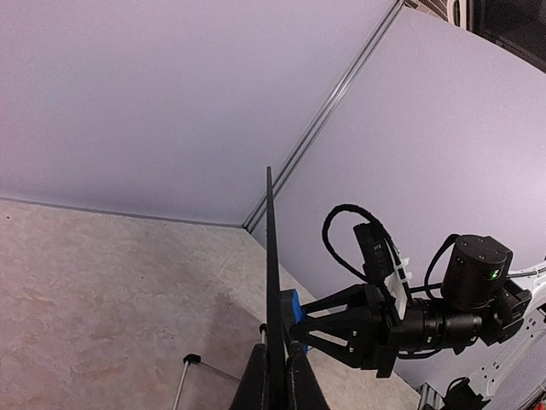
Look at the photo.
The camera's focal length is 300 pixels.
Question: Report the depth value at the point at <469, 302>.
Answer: roughly 9.3 in

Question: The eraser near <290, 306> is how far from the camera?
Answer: roughly 10.9 in

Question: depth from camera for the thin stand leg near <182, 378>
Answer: roughly 13.0 in

